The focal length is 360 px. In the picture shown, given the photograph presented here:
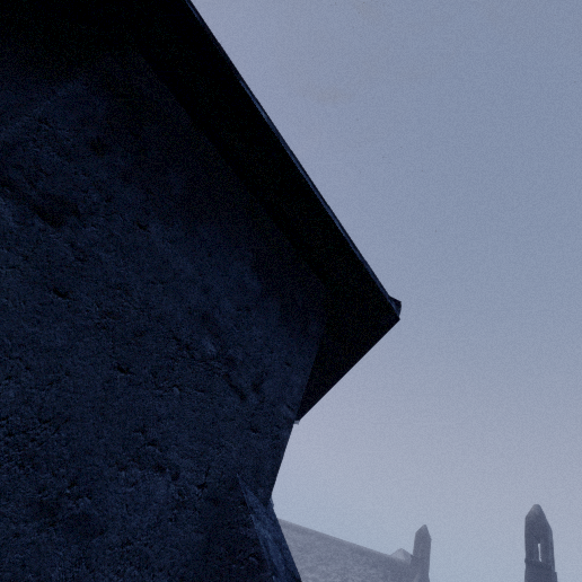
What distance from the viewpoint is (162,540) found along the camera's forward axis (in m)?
2.14

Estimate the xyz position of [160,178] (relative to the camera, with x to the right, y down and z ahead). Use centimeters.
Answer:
(-97, -81, 265)

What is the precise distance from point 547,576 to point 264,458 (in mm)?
27956

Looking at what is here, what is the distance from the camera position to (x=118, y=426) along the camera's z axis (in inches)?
81.6

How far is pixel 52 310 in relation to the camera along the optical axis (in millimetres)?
1919

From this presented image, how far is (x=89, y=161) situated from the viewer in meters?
2.25

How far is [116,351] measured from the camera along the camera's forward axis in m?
2.15

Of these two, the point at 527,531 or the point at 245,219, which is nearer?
the point at 245,219

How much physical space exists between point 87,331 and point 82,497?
0.93 m

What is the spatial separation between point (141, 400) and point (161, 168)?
167 cm

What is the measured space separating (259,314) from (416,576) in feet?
152

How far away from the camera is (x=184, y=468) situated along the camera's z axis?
2.36 metres

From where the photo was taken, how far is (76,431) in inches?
74.3

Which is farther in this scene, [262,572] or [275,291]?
[275,291]

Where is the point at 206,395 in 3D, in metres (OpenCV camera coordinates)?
(-0.64, 0.79, 2.61)

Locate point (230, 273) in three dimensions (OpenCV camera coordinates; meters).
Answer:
(-0.52, -0.14, 3.02)

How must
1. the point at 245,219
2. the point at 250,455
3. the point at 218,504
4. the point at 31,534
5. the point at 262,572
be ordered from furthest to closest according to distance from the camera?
the point at 245,219, the point at 250,455, the point at 218,504, the point at 262,572, the point at 31,534

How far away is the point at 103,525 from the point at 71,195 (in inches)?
76.3

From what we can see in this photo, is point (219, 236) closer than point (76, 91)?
No

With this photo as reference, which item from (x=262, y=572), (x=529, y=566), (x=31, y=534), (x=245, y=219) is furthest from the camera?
(x=529, y=566)

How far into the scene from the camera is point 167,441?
7.54 feet

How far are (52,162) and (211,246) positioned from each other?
1.19 m

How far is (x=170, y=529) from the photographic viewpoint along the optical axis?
7.22 feet
